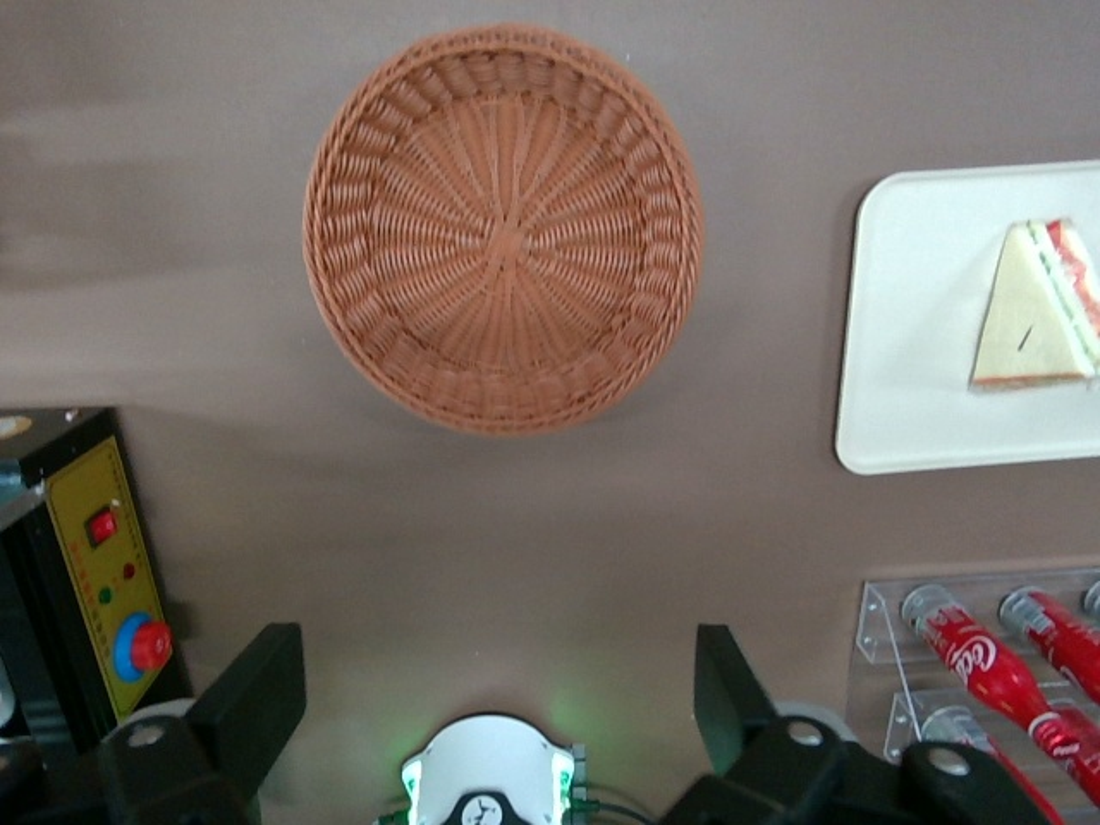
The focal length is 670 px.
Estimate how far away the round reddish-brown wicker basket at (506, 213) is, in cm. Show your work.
Actual size ≈ 28.7 cm
Edges: (333, 121), (672, 337)
Apparent size = √((672 - 333)² + (337 - 121)²) = 402 px
Depth = focal length × actual size / apparent size = 670 × 28.7 / 402 = 47.8 cm
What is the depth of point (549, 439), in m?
0.605
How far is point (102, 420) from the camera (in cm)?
55.4
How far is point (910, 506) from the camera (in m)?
0.648
